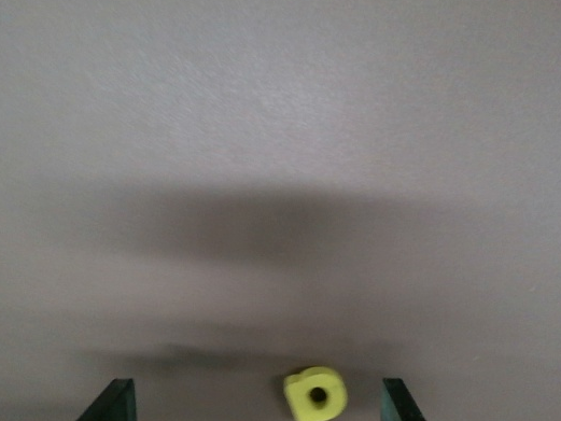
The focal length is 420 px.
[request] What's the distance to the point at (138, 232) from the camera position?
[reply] Around 18.3 cm.
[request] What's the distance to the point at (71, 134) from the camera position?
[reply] Around 17.6 cm.
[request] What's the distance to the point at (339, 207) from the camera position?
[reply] Around 18.6 cm.
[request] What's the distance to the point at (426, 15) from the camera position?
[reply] Around 17.7 cm.
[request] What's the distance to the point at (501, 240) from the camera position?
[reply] Around 19.1 cm.
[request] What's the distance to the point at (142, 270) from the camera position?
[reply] Around 18.5 cm.
